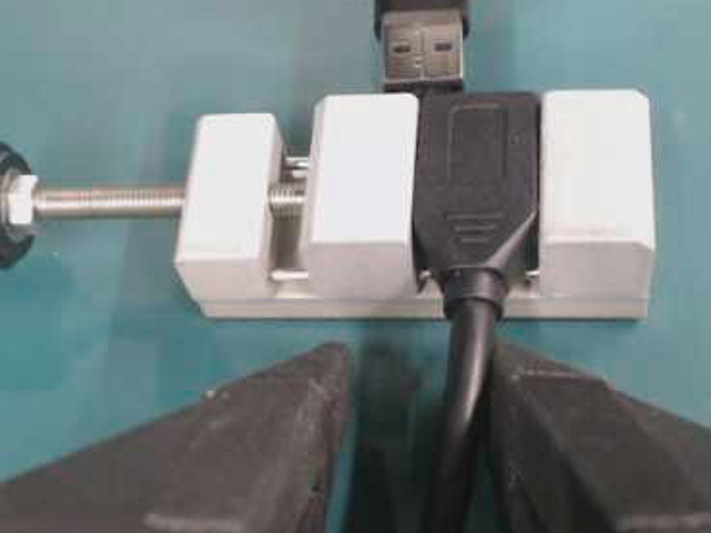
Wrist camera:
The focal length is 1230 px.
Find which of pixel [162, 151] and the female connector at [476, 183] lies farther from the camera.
Pixel [162, 151]
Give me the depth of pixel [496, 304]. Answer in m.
~0.164 meters
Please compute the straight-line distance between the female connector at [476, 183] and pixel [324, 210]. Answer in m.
~0.022 meters
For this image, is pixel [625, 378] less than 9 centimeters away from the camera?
No
